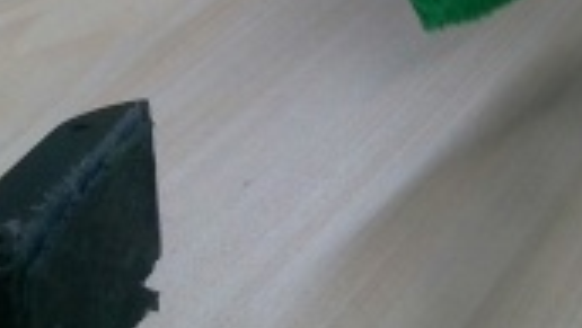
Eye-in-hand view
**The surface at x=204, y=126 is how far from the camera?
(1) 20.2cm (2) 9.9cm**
(1) 20.2cm

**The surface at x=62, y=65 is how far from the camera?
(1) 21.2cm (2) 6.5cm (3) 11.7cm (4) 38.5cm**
(1) 21.2cm

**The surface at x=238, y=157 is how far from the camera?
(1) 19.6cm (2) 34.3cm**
(1) 19.6cm

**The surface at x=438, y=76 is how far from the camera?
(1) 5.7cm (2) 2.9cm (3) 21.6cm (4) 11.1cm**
(3) 21.6cm

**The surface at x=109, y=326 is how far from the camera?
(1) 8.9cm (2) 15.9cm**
(1) 8.9cm

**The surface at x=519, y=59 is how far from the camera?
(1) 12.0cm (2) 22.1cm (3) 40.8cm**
(2) 22.1cm

